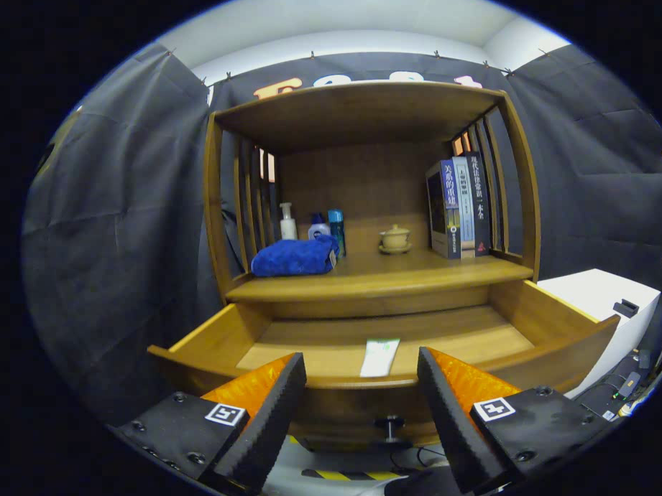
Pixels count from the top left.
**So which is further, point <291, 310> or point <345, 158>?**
Point <345, 158> is farther.

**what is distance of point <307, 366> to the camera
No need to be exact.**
Roughly 342 mm.

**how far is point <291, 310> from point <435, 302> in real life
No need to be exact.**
Looks like 325 mm.

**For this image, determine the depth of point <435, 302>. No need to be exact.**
Looks like 462 mm.

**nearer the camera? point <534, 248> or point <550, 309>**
Point <550, 309>, I think.

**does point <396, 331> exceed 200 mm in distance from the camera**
Yes.

